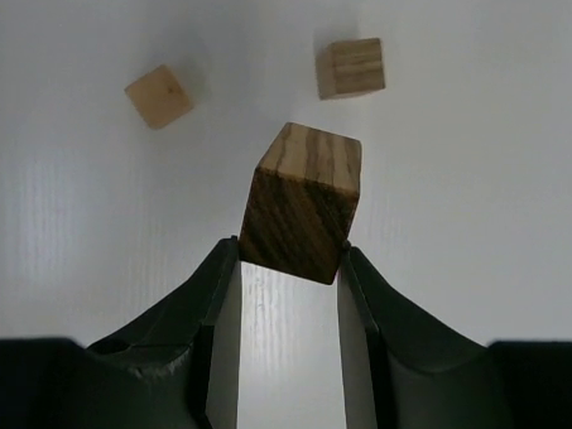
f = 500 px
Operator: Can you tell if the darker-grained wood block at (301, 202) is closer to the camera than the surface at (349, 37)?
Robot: Yes.
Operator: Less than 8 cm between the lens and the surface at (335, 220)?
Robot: No.
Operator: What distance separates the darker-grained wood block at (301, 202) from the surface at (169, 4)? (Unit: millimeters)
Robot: ~245 mm
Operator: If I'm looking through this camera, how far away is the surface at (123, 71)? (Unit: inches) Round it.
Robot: Somewhere near 13 in.
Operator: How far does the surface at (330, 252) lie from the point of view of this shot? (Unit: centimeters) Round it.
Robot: Looks like 14 cm.
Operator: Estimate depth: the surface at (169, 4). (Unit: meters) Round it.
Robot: The depth is 0.32 m.
